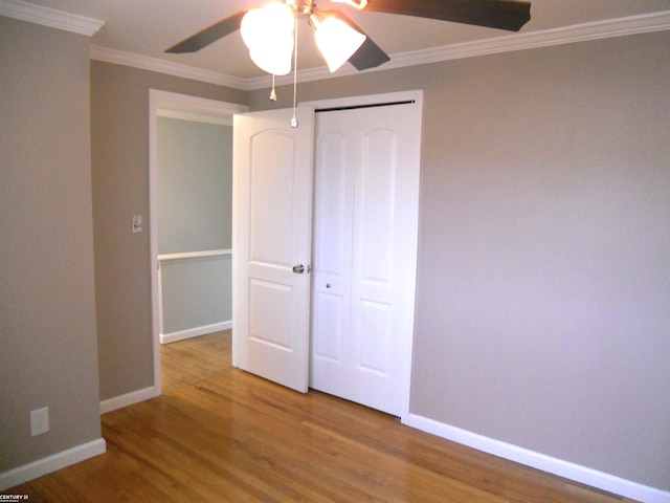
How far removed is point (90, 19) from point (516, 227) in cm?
254

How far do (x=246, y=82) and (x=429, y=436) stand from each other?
3024 mm

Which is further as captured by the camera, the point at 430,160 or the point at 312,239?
the point at 312,239

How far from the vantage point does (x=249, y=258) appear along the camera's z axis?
3686 mm

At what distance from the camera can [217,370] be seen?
3.84m

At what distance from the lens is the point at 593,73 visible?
7.48 feet

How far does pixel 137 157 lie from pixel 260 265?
1203 mm

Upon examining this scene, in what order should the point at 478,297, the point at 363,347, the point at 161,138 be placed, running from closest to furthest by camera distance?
1. the point at 478,297
2. the point at 363,347
3. the point at 161,138

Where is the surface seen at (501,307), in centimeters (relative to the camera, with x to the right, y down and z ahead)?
(98, 33, 261)

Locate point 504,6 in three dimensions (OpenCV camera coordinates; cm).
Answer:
(46, -66, 121)

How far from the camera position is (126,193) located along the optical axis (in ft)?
9.95

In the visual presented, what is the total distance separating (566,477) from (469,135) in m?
2.01

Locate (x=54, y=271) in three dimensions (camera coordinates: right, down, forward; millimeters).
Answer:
(-1476, 108, 2340)

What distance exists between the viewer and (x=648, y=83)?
2152mm

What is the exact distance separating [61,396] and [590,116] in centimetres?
319

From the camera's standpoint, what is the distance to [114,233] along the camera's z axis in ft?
9.82

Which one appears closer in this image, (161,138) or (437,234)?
(437,234)

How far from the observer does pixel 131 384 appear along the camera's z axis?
10.5 feet

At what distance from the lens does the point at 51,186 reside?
90.6 inches

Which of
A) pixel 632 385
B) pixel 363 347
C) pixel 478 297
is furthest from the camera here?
pixel 363 347

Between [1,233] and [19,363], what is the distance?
66 cm

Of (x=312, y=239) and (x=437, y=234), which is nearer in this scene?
(x=437, y=234)

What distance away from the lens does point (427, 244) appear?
9.36ft
